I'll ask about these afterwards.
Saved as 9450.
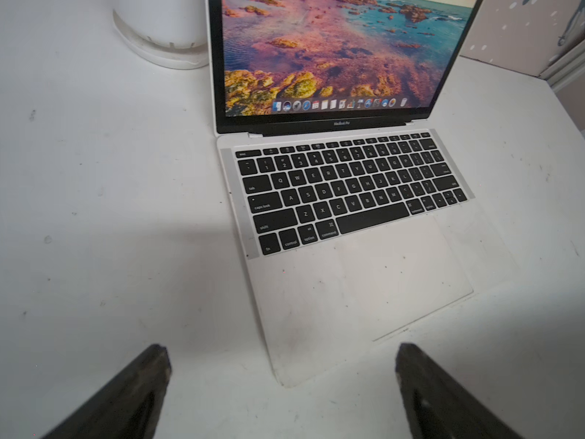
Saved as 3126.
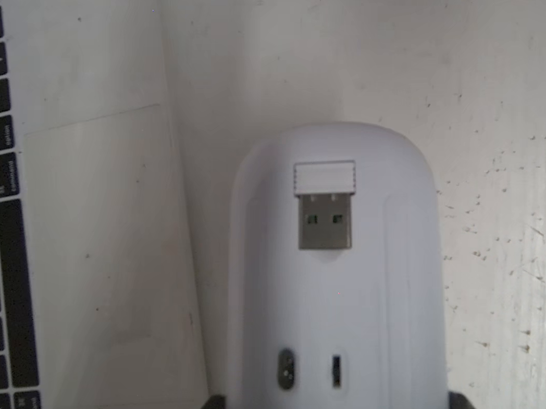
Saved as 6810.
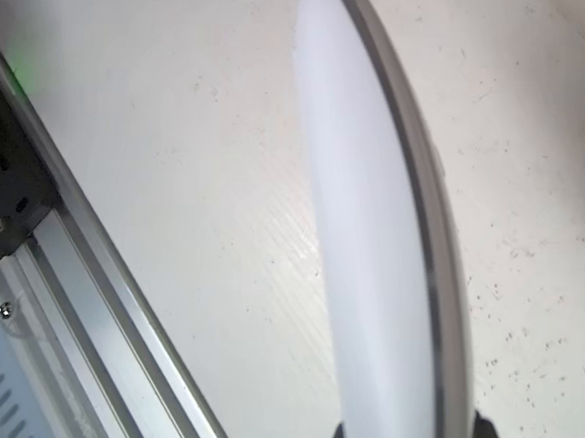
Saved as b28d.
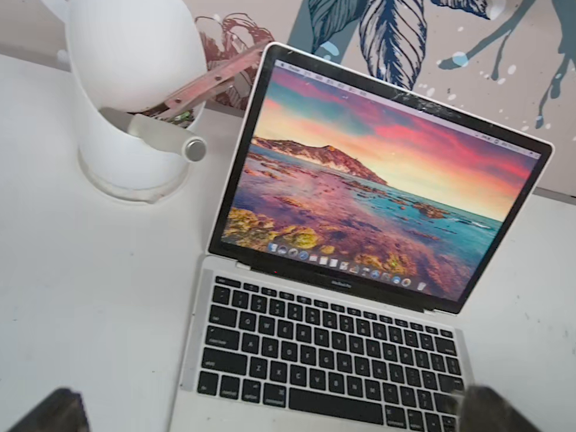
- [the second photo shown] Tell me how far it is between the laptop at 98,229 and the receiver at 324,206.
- 15.9 cm
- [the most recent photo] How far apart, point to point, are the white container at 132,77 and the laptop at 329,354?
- Roughly 31.7 cm in a straight line.
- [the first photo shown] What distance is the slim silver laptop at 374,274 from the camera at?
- Roughly 24.2 cm.
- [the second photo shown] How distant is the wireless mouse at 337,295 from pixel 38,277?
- approx 19.5 cm
